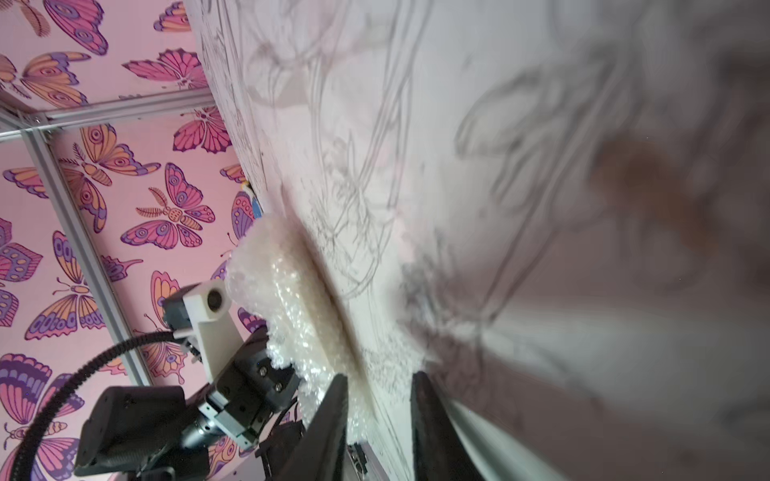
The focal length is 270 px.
**Would the bubble wrap at (274, 283) remain out ahead of the end effector after it moves 6.4 centimetres forward?**
Yes.

**Would the tool's pointing direction hit within 5.1 centimetres of the bubble wrap at (274, 283)?**
No.

